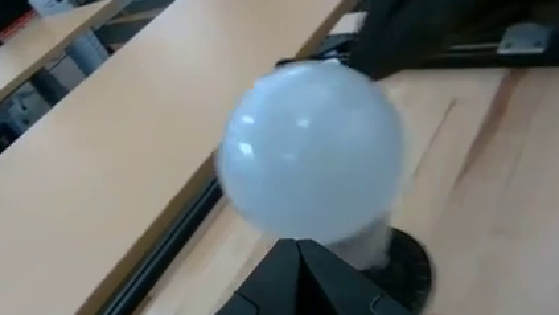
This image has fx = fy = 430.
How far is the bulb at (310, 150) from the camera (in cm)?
13.5
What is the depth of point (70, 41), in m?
1.634
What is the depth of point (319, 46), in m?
0.761
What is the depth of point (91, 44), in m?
2.207
